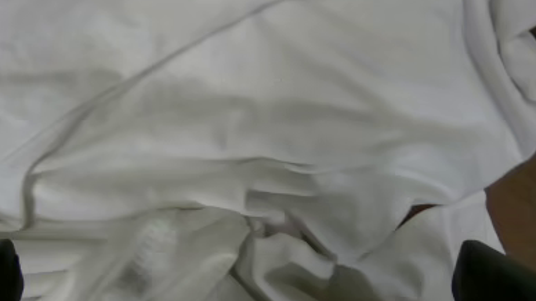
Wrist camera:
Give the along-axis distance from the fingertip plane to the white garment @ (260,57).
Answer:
122mm.
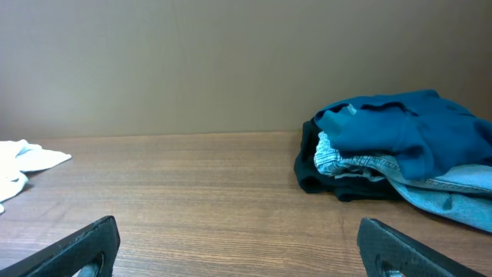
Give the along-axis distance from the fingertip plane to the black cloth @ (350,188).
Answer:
240mm.
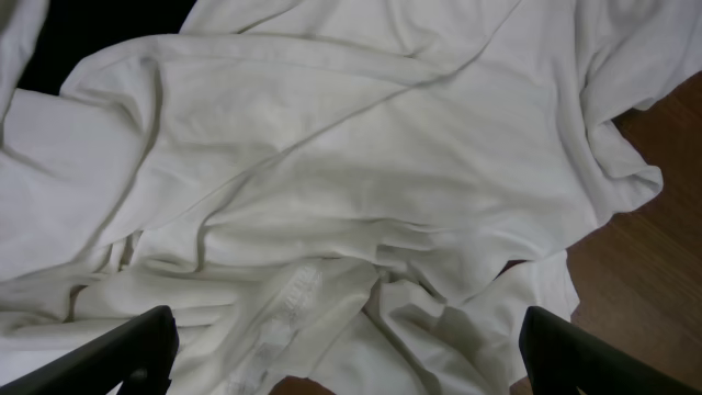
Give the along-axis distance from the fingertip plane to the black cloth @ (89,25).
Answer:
105mm.
